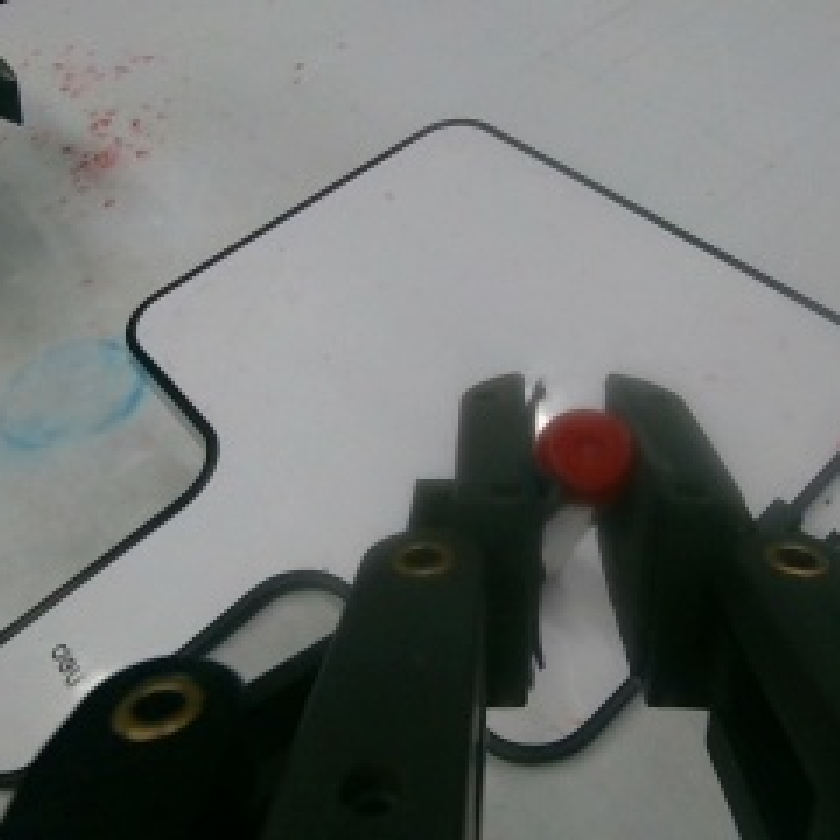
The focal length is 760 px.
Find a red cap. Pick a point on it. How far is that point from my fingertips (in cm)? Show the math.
Where the fingertips would meet: pixel (563, 464), depth ≈ 11.2 cm
Red cap: pixel (582, 446), depth ≈ 9.0 cm
Forward = object depth - fingertip depth = 9.0 - 11.2 = -2.2 cm
Right of the fingertips ≈ 0.1 cm
Down from the fingertips ≈ -0.3 cm
Straight-line distance = √(forward² + right² + down²) = √((-2.2)² + 0.1² + (-0.3)²) = 2.2 cm
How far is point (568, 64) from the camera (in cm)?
33.2
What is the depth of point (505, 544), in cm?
8.0
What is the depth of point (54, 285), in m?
0.278
